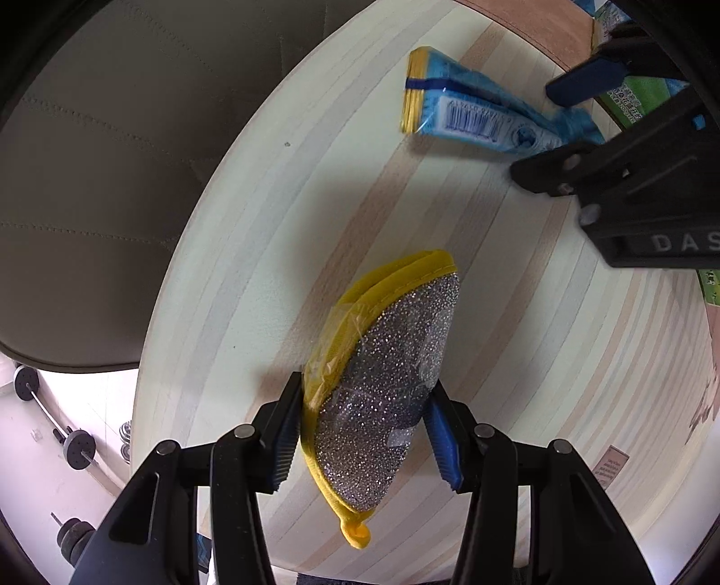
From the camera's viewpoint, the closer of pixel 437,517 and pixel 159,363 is pixel 159,363.
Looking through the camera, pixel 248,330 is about 4.1 inches away.
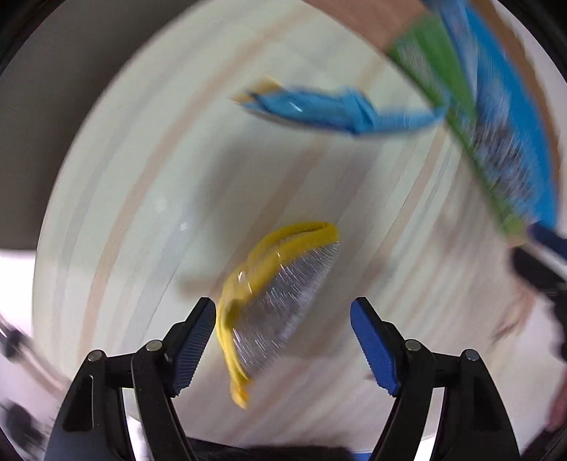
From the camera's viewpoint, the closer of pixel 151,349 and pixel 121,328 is pixel 151,349.
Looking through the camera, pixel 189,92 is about 4.0 inches away.
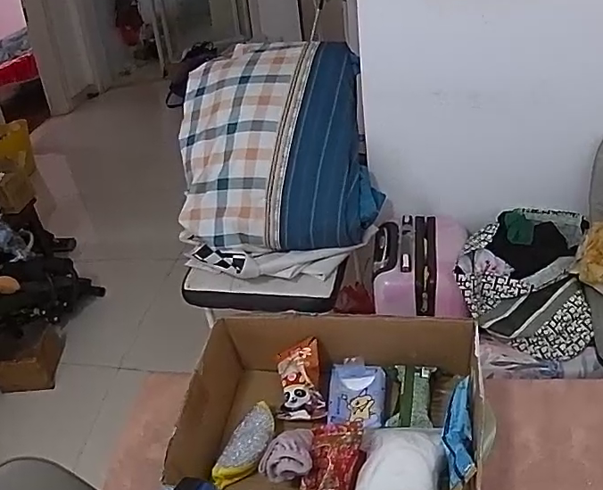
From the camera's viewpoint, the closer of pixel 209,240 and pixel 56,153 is pixel 209,240.
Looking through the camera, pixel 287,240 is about 53.7 inches away.
